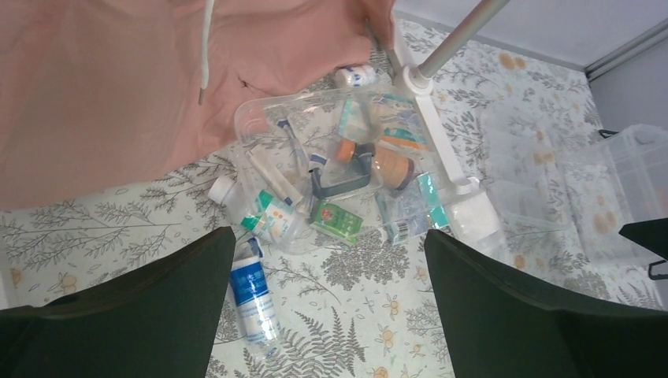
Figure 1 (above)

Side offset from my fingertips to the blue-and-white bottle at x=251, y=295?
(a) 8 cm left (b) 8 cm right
(a) 8 cm left
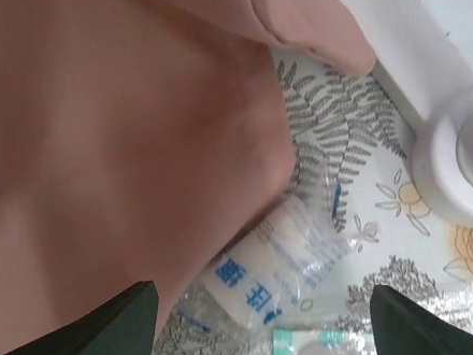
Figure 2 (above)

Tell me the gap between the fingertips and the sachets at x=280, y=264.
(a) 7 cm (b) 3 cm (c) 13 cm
(b) 3 cm
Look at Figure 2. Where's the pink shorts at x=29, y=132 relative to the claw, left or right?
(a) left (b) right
(a) left
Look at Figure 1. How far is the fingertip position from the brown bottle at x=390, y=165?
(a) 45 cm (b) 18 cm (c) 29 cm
(c) 29 cm
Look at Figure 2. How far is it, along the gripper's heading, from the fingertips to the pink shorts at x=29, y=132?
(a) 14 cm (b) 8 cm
(b) 8 cm
